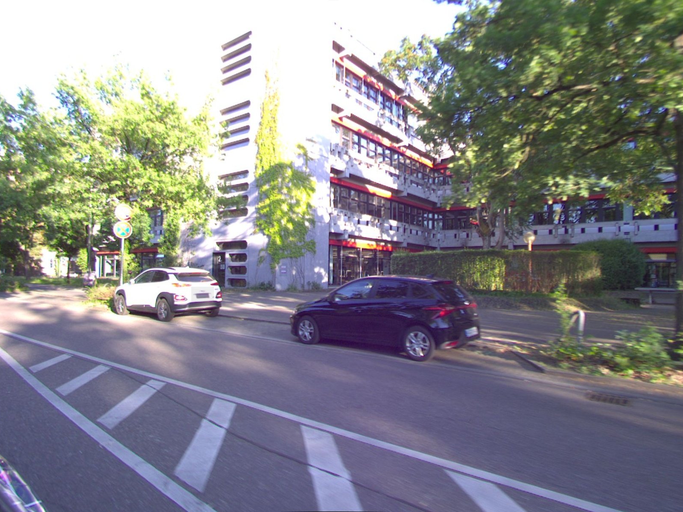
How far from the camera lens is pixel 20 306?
16640mm

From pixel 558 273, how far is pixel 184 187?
15.1 meters

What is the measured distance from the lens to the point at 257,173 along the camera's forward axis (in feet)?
82.2

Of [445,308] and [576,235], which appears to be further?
[576,235]

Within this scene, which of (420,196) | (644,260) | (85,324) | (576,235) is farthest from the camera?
(420,196)

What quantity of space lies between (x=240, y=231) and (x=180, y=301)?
46.3 ft

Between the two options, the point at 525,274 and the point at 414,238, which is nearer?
the point at 525,274

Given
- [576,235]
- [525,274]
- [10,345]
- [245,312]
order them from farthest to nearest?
[576,235], [525,274], [245,312], [10,345]

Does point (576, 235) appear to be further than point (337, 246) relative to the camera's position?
Yes

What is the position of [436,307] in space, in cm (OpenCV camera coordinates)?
(157, 83, 707)

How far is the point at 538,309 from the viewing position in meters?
15.3

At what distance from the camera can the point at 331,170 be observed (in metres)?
29.3

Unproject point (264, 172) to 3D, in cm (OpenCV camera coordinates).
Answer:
(-447, -473, 2463)

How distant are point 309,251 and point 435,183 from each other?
21673 millimetres

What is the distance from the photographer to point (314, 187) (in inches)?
1045

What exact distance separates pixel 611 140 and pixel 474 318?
4299 mm

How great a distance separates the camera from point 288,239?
81.1 feet

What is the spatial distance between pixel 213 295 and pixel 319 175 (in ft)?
51.3

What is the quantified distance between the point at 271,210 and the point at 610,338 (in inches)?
714

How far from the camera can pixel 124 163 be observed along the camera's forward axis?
1456 centimetres

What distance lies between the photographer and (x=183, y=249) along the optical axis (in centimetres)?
2940

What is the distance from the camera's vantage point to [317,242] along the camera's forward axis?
26781mm

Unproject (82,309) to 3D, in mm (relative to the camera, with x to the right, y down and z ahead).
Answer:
(-9640, 1910, 15710)
